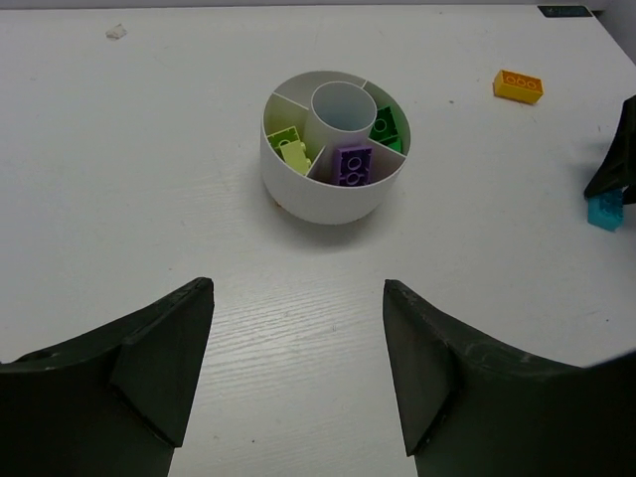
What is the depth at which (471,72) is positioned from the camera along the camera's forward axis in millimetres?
591

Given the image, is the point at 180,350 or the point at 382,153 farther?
the point at 382,153

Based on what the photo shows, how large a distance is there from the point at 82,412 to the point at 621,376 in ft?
0.254

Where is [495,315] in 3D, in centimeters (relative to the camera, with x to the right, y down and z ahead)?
(20.0, 7.9, 41.9)

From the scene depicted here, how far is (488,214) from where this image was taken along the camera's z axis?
1.567ft

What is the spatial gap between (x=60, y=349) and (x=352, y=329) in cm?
33.0

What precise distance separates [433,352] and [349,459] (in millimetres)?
303

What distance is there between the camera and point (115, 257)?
0.385 metres

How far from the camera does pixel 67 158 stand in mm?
425

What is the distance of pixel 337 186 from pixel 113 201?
242 mm

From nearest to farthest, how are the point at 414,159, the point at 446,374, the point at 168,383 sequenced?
the point at 446,374 < the point at 168,383 < the point at 414,159

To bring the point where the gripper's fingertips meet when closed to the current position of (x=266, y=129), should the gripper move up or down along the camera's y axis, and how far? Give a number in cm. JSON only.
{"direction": "up", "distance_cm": 12.8}

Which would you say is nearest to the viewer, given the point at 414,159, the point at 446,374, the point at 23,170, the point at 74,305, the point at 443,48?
the point at 446,374

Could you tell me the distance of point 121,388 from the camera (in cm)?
7.9

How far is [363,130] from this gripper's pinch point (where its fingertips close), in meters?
0.235

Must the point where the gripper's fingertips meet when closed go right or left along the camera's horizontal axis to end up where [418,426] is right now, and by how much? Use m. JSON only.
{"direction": "right", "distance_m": 0.033}

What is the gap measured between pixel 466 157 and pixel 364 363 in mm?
307

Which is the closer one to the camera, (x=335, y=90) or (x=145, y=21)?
(x=335, y=90)

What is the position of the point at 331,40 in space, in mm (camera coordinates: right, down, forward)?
(31, -299, 574)

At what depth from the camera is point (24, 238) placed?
38.0 centimetres

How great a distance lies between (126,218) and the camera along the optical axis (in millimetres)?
405

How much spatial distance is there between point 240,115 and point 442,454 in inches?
18.40

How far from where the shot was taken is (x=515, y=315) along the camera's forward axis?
0.423 meters

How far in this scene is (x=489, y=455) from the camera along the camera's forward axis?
6.4 cm

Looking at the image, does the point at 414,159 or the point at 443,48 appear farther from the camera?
the point at 443,48

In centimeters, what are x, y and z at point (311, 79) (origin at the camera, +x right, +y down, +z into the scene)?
(0.1, -17.1, 41.0)

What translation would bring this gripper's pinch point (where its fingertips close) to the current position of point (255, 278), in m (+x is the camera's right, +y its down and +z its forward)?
(-0.050, 0.020, 0.248)
